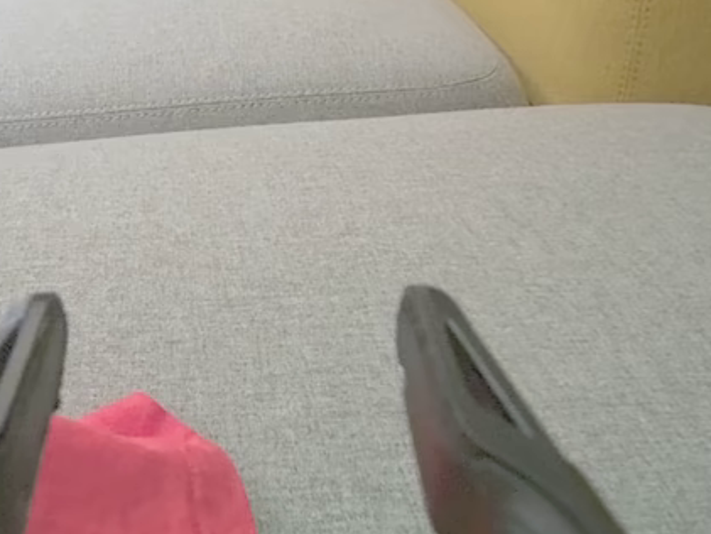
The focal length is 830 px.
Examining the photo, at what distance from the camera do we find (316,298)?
296mm

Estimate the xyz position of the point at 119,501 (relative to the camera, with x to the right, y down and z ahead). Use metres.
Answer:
(-0.055, 0.055, 0.189)

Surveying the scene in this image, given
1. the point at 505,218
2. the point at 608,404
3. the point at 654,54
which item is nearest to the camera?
the point at 608,404

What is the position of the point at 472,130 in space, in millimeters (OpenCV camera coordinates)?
(59, -72, 451)

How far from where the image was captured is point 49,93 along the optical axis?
23.50 inches

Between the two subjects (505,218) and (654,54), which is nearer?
(505,218)

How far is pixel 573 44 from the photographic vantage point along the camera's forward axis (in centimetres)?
65.3

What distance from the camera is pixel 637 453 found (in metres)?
0.25

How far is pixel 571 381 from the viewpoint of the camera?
269 mm

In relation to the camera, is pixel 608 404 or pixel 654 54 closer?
pixel 608 404

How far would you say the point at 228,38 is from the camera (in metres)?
0.66

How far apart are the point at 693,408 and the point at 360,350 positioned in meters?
0.10

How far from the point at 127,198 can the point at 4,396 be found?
0.945 ft

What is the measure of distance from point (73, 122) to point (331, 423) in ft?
1.40

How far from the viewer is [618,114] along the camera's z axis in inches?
19.25

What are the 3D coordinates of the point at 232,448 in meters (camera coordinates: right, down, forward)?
(-0.035, 0.052, 0.235)

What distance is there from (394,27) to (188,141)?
1.015ft

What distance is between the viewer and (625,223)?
355mm

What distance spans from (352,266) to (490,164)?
4.79 inches

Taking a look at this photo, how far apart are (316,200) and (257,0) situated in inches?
16.15

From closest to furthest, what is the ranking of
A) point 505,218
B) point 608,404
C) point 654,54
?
point 608,404, point 505,218, point 654,54

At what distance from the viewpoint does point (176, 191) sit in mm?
368
